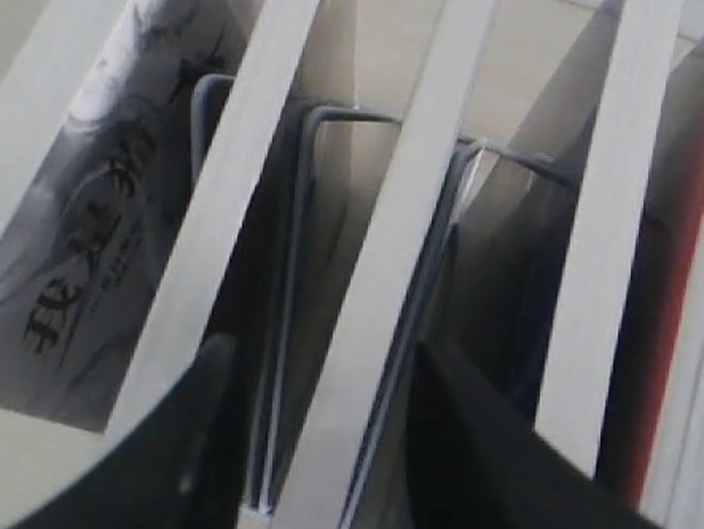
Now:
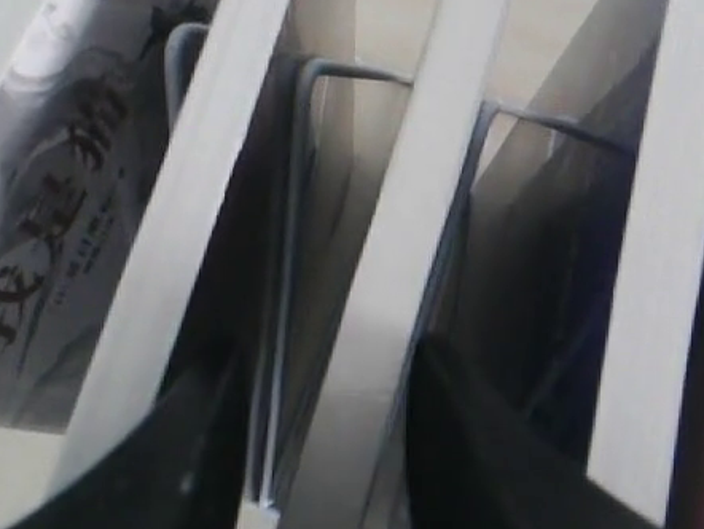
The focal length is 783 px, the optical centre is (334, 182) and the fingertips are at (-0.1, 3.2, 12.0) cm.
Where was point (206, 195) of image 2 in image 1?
[228, 219]
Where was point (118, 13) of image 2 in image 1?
[154, 66]
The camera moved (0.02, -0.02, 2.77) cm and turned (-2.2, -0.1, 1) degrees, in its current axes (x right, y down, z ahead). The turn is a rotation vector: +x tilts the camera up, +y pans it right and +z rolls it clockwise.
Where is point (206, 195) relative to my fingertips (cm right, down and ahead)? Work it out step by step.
Match in image 1: (228, 219)
Lens distortion: small
Corrected for the turn = (228, 219) rotated by (2.2, 0.1, -1) degrees = (230, 191)
Shift in x = 230 - 206 = 24 px
Pixels from centre = 230 - 334 = -104 px
Depth = (focal length × move right - pixels from centre × move ahead) / shift = (783 × 0.02 - (-104) × 2.77) / 24 = (15.66 - (-288.08)) / 24 = 303.74 / 24 = 12.7 cm
Right of the camera = (x - centre x) × depth / focal length = (206 - 334) × 12.7 / 783 = -2.1 cm
Down from the camera = (y - centre y) × depth / focal length = (195 - 182) × 12.7 / 783 = 0.2 cm
Offset = (right, down, depth) - fingertips = (-2.1, 0.2, 12.7) - (-0.1, 3.2, 12.0) = (-2.0, -3.0, 0.7) cm
Between the fingers? no
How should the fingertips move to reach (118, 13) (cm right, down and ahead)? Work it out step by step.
Match in image 1: (154, 66)
Lens distortion: small
Corrected for the turn = (154, 66) rotated by (2.2, 0.1, -1) degrees = (152, 38)
Shift in x = 152 - 118 = 34 px
Pixels from centre = 152 - 334 = -182 px
Depth = (focal length × move right - pixels from centre × move ahead) / shift = (783 × 0.02 - (-182) × 2.77) / 34 = (15.66 - (-504.14)) / 34 = 519.8 / 34 = 15.3 cm
Right of the camera = (x - centre x) × depth / focal length = (118 - 334) × 15.3 / 783 = -4.2 cm
Down from the camera = (y - centre y) × depth / focal length = (13 - 182) × 15.3 / 783 = -3.3 cm
Offset = (right, down, depth) - fingertips = (-4.2, -3.3, 15.3) - (-0.1, 3.2, 12.0) = (-4.1, -6.5, 3.3) cm
Between the fingers? no
